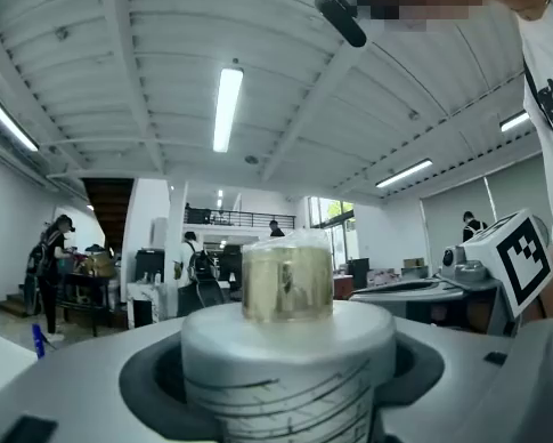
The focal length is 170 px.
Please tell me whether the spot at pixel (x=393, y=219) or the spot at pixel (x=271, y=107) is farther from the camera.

The spot at pixel (x=393, y=219).

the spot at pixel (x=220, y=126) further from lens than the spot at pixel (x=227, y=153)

No.

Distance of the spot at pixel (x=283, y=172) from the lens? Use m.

3.58 meters.

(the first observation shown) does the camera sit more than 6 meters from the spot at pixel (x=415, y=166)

No.

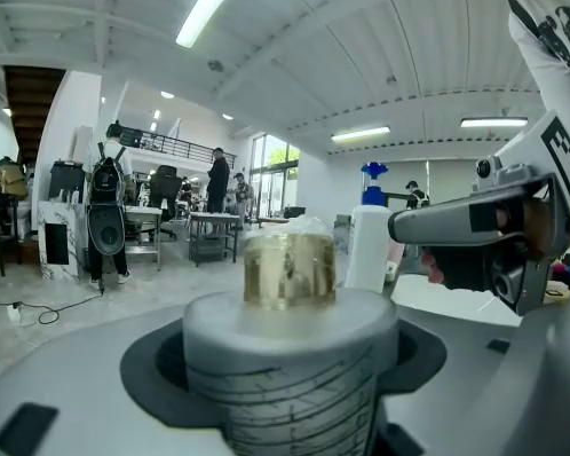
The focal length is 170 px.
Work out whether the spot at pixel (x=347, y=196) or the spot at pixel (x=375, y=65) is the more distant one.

The spot at pixel (x=347, y=196).

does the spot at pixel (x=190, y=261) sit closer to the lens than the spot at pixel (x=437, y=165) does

Yes.

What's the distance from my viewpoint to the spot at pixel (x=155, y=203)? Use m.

2.39 meters.

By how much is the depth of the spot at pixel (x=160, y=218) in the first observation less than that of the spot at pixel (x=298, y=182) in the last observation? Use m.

2.86 meters.

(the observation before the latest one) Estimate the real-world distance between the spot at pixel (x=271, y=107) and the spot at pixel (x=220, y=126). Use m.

0.68 meters.

